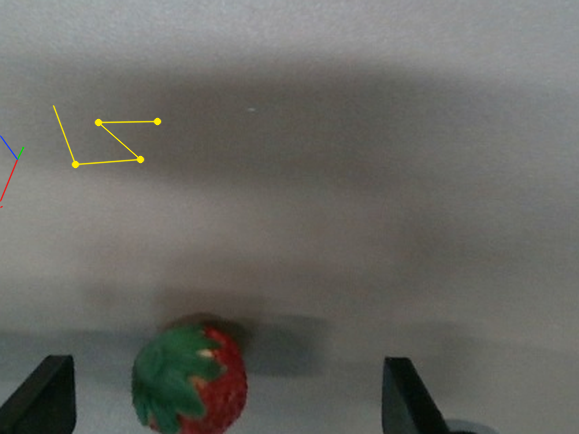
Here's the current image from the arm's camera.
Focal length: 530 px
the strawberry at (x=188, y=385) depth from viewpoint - 14.0cm
